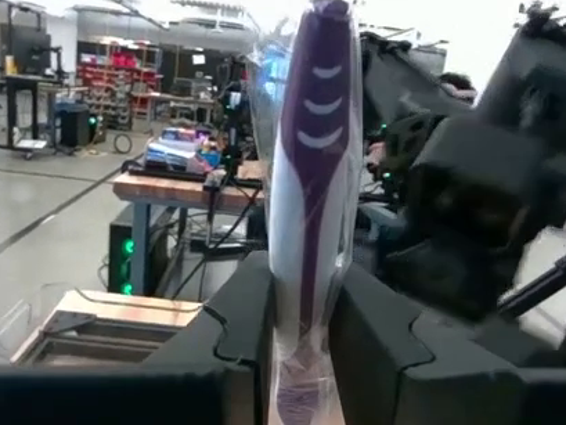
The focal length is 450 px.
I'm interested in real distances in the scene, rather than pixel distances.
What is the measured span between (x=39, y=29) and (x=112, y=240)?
4.311 metres

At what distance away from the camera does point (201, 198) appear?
161.5cm

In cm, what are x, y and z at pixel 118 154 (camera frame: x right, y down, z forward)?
(-210.9, -74.4, 559.0)

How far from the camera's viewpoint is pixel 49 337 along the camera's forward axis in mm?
597

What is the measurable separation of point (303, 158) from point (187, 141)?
2.043 meters

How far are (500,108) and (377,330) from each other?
0.656 ft

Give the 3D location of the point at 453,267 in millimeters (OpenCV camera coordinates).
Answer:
(80, 26, 216)

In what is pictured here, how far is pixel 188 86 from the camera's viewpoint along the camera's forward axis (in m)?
5.385

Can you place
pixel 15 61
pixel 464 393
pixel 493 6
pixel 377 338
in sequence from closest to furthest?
pixel 464 393 → pixel 377 338 → pixel 493 6 → pixel 15 61

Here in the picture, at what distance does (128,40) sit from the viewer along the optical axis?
17.348ft

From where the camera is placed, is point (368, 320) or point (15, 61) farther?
point (15, 61)

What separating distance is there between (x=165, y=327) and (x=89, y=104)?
5.512 meters

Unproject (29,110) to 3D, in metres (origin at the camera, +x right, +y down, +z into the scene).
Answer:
(-3.198, -1.293, 5.415)

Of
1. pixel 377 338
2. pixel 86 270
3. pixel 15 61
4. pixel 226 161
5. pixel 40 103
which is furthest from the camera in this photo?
pixel 40 103

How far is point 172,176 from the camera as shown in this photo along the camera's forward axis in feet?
5.762

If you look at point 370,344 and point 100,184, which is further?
point 100,184

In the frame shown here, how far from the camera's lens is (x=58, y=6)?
198.87 inches

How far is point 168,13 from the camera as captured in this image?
201.72 inches

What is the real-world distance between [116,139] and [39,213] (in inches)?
84.88

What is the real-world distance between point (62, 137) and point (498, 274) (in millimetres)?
6132

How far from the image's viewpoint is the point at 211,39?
5.290 metres

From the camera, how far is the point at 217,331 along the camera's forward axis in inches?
2.66

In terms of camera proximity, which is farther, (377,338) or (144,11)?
(144,11)
